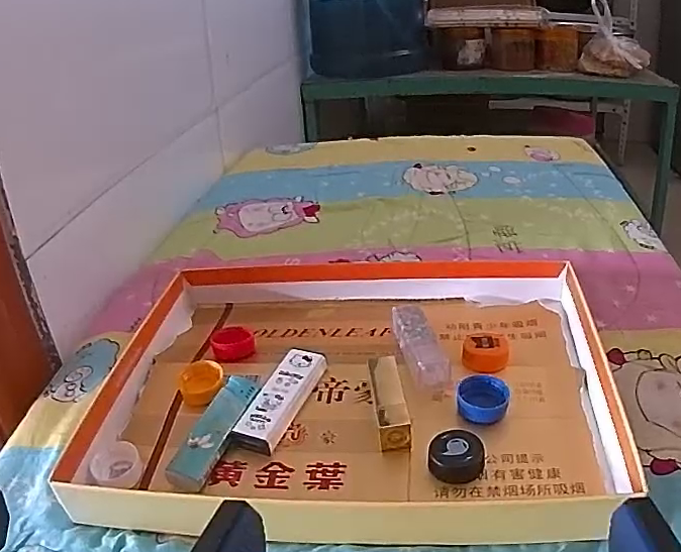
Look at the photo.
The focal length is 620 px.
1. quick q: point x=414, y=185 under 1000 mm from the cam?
yes
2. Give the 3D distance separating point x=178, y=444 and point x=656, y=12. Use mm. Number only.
2485
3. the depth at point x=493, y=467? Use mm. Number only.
308
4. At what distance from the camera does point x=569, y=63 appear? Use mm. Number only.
1261
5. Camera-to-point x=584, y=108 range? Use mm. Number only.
1959
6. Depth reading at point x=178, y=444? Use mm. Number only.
349
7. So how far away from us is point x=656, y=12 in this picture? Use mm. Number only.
2093
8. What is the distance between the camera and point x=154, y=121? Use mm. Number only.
654
